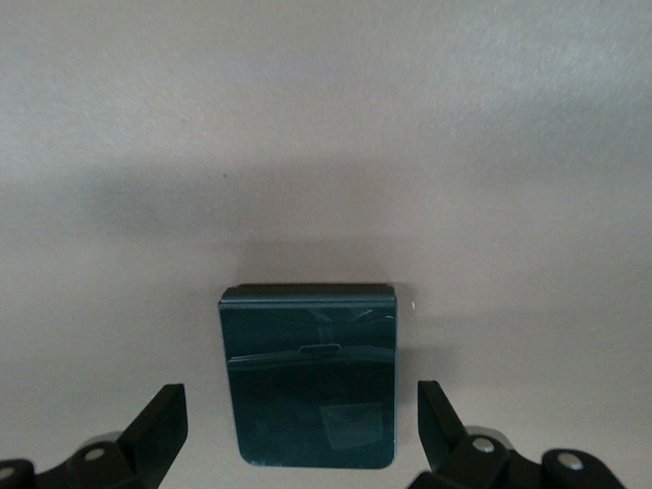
Work out how far the black phone located at (x=307, y=377) is from pixel (x=517, y=203).
Options: 10.7 centimeters | 5.0 centimeters

10.7 centimeters

Say how far pixel (x=167, y=142) is from pixel (x=341, y=147).
Options: 10.3 centimeters | 6.9 centimeters

6.9 centimeters

pixel (x=102, y=134) further than 21 centimeters from cam
Options: Yes | No

No

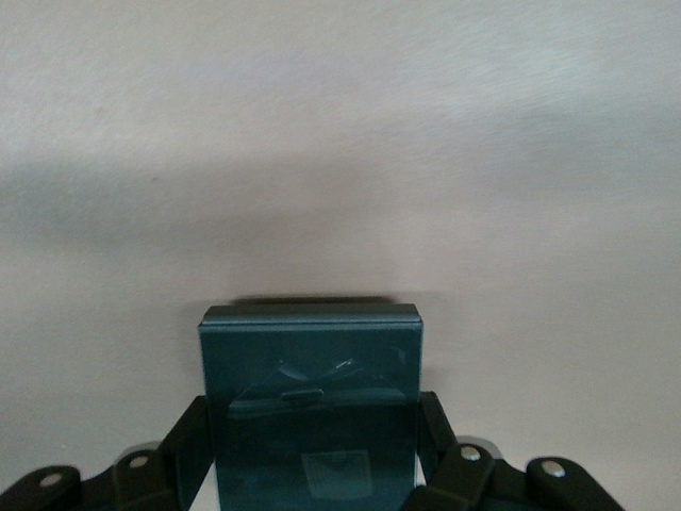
Work out how far the phone located at (x=312, y=399) is from pixel (x=237, y=257).
Options: 5.4 centimeters | 2.8 centimeters | 10.6 centimeters | 20.6 centimeters

5.4 centimeters

Say how far pixel (x=34, y=372) is from pixel (x=186, y=188).
Options: 9.1 centimeters | 4.2 centimeters | 1.9 centimeters

9.1 centimeters

pixel (x=186, y=188) further than 6.7 centimeters from cam
Options: No | Yes

Yes

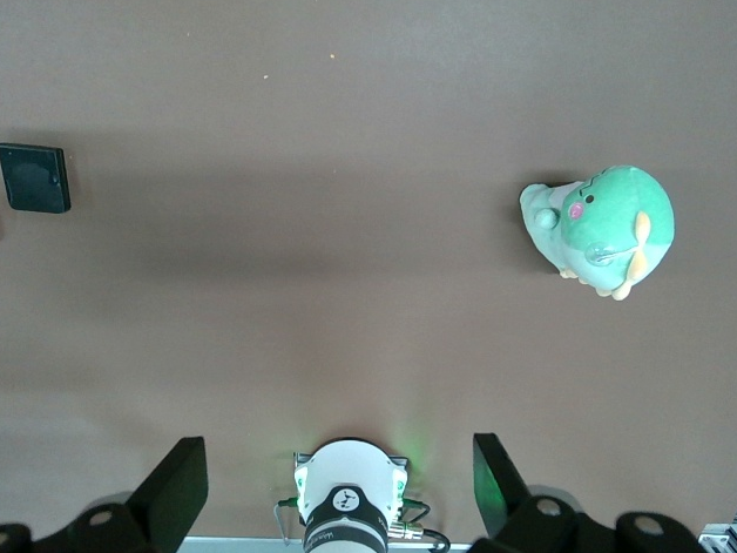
Work out how far the phone located at (x=34, y=179) is from pixel (x=51, y=159).
Options: 3.7 centimeters | 14.2 centimeters | 7.2 centimeters

3.7 centimeters

Say how far pixel (x=345, y=504) is from pixel (x=559, y=271).
Options: 43.9 centimeters | 4.3 centimeters | 20.3 centimeters | 9.4 centimeters

43.9 centimeters

pixel (x=61, y=66) further than 100 centimeters from cam
Options: No | Yes

No

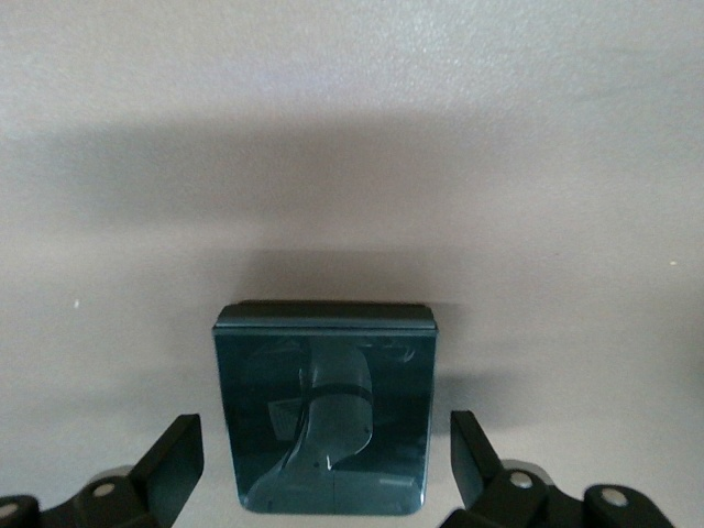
Work out how far pixel (x=35, y=281) is from the phone located at (x=325, y=405).
Options: 6.8 centimeters | 10.9 centimeters

10.9 centimeters

Say how far pixel (x=43, y=207) is from pixel (x=132, y=493).
Options: 9.4 centimeters | 4.5 centimeters | 3.1 centimeters | 6.5 centimeters

9.4 centimeters

the phone located at (x=325, y=405) further than 7 centimeters from cam
Options: Yes | No

Yes

